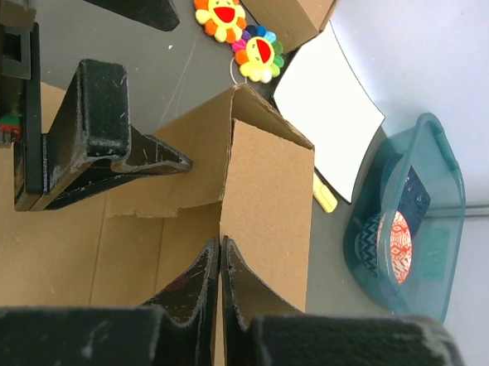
Q: How far laterally do the gripper fingers have to travel to be aligned with the yellow marker near (325, 198), in mm?
A: right: 145 mm
Q: Gripper aimed at the orange flower toy near (222, 16), within 9 mm? Write 1 for yes and 0 for no.
A: 0
Q: How far forward is the orange flower toy near (222, 16), measured from the fingertips along where the gripper points, in mm?
A: around 319 mm
